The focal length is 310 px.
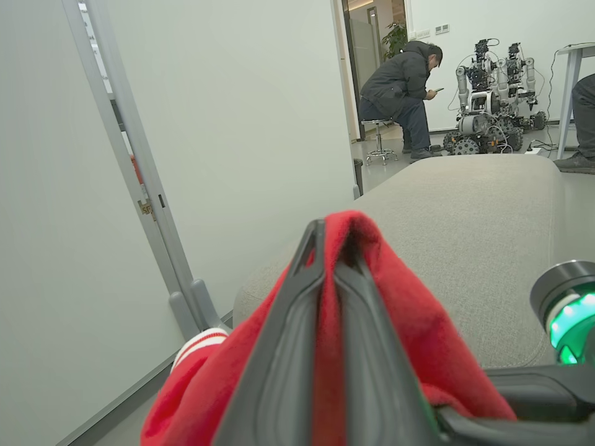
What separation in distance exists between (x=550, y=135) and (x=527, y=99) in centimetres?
53.4

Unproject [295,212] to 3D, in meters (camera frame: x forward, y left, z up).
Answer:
(1.223, 0.004, 0.045)

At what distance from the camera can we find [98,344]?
2.366ft

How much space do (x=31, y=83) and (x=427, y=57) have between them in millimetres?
2998

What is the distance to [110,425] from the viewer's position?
773 millimetres

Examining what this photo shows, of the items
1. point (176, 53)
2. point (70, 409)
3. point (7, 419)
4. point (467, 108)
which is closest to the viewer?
point (7, 419)

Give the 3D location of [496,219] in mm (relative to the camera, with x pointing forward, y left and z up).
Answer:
(593, -406, 7)

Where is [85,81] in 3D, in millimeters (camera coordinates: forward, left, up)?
(662, 457, 306)

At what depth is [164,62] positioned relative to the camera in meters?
0.785

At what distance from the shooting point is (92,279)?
0.705 metres

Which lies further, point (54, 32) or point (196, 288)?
point (196, 288)

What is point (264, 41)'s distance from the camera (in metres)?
1.030

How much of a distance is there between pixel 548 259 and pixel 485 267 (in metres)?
0.130

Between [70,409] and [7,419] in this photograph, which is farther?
[70,409]

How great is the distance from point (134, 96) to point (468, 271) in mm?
808

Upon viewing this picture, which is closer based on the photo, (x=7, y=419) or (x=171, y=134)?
(x=7, y=419)

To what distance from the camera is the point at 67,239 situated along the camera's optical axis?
2.180 feet

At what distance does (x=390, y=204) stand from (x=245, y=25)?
2.441 feet

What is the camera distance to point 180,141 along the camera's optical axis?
0.838m

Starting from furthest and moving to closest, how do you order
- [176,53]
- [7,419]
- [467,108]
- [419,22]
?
[419,22] → [467,108] → [176,53] → [7,419]

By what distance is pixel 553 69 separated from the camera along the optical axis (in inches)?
105.96

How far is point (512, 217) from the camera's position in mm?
592

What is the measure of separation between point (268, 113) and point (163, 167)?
1.429 feet
